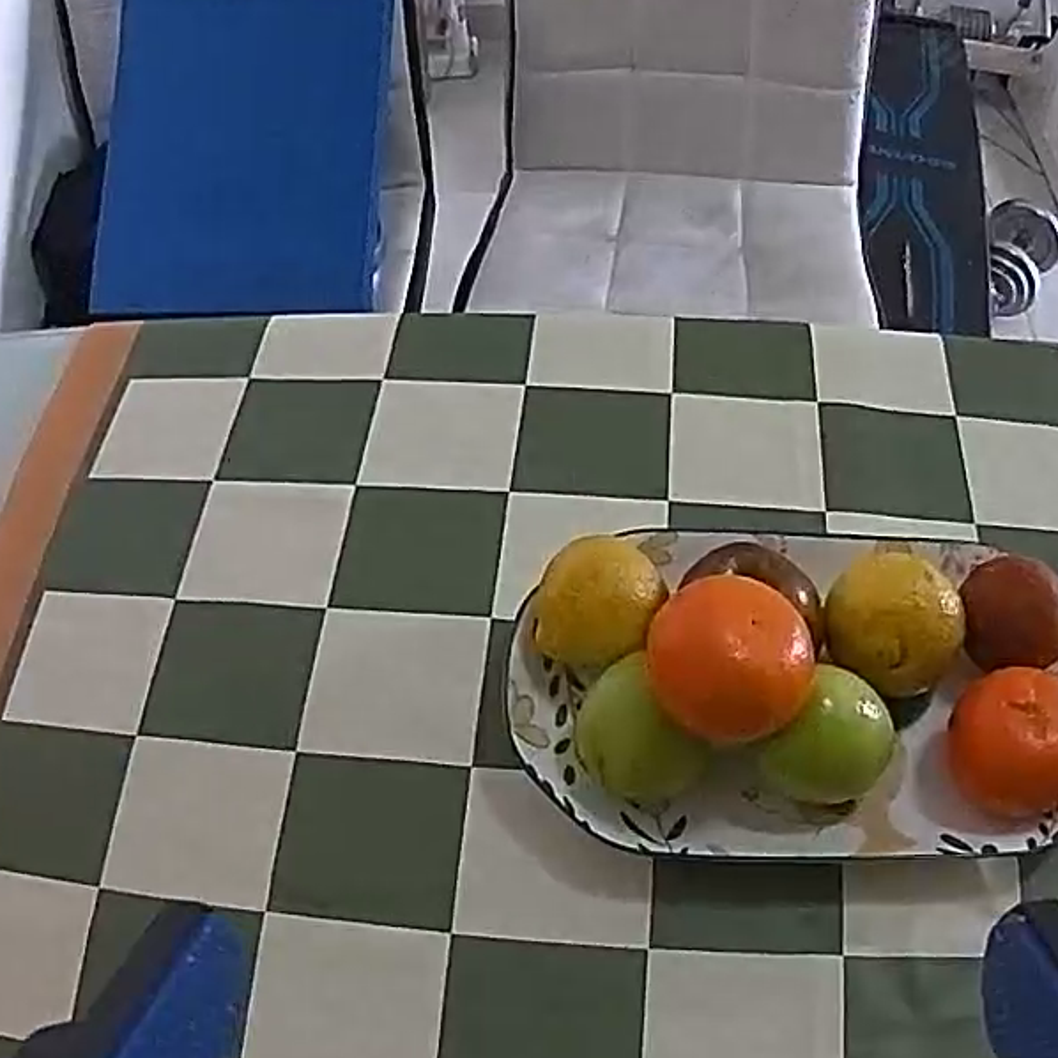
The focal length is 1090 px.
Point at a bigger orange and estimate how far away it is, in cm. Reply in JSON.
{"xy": [735, 660], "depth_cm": 36.8}
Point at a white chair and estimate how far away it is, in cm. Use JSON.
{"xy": [687, 50], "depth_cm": 102.3}
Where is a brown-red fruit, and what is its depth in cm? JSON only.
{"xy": [1023, 611], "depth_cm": 42.6}
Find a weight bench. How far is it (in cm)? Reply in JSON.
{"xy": [926, 156], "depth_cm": 157.5}
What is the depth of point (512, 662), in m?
0.44
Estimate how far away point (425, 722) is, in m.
0.46
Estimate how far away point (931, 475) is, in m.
0.54
